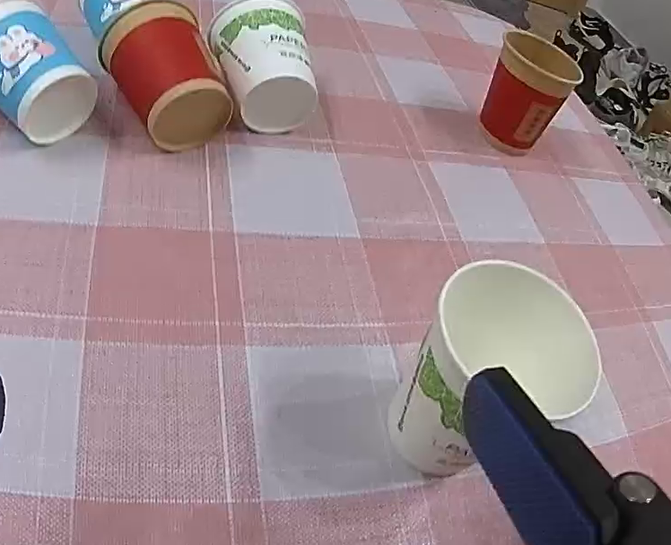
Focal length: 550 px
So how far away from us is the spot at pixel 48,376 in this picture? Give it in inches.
8.9 inches
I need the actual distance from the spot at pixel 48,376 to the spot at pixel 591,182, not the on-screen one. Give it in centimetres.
46.0 centimetres
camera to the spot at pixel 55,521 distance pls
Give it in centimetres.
18.8 centimetres
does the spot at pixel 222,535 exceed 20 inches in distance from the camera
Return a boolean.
false
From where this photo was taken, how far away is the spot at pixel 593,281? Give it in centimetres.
38.0 centimetres
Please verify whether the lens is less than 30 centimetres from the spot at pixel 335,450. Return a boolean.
true
